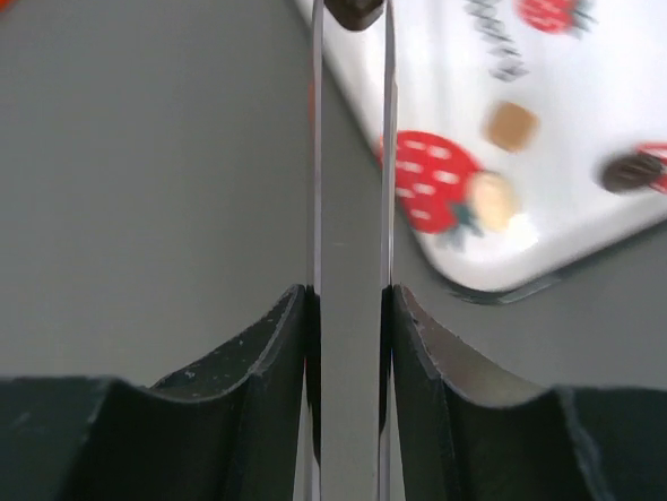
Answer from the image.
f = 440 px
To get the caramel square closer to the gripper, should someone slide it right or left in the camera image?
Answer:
left
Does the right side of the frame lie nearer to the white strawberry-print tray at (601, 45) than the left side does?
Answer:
yes
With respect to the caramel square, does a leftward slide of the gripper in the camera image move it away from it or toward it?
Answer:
away from it
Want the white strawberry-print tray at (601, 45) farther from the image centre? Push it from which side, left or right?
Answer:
left
